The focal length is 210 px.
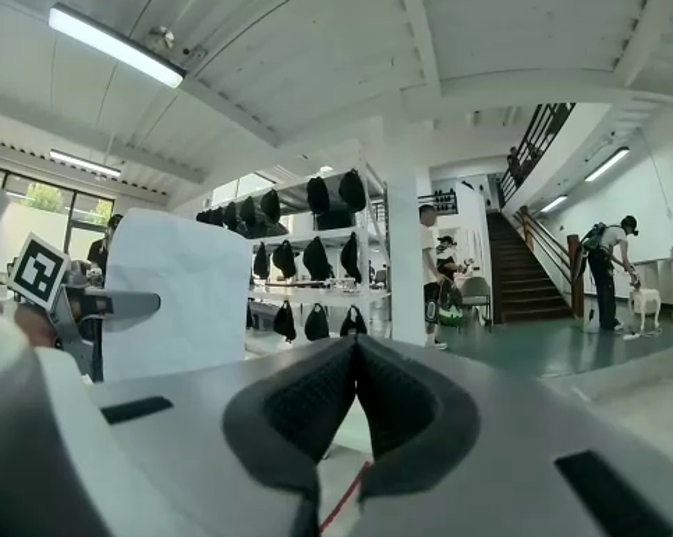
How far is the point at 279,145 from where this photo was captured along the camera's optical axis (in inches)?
88.24

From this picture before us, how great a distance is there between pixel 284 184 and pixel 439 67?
1655mm

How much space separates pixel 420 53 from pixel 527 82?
3.341ft

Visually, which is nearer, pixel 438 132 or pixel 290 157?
pixel 290 157

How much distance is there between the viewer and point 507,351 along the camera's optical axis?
177.0cm

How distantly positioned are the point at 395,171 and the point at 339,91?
0.998 metres

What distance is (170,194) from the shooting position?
409.0 centimetres

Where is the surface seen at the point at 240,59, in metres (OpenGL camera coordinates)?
(-0.847, 1.662, -1.151)

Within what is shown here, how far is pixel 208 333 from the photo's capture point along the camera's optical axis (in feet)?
0.985

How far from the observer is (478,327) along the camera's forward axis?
2653mm

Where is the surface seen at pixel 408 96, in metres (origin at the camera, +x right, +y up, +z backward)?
(0.655, 1.586, -1.488)

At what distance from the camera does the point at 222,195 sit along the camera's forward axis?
17.000 feet

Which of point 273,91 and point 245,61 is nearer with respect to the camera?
point 245,61

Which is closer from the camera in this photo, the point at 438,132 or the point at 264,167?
the point at 264,167

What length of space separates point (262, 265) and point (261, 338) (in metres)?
0.608

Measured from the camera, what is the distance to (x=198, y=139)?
226.0cm

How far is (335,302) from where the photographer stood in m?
1.256

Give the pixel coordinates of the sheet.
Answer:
(176, 285)
